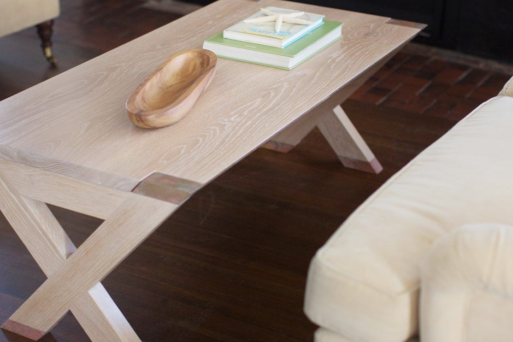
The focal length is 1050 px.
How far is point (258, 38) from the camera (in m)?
2.51
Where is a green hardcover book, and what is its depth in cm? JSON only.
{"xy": [276, 54], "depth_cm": 246.0}
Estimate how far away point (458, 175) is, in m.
2.02
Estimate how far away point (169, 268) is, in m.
2.55
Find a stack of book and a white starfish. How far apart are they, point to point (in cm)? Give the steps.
Stack of book: pixel (274, 40), depth ≈ 249.6 cm
White starfish: pixel (280, 19), depth ≈ 258.4 cm
Difference in the image plane ≈ 6.5 cm
Depth difference = 258.4 - 249.6 = 8.8 cm
Straight-line distance = √(difference in the image plane² + depth difference²) = √(6.5² + 8.8²) = 10.9 cm
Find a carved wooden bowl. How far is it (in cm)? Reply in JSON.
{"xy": [171, 89], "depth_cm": 233.5}
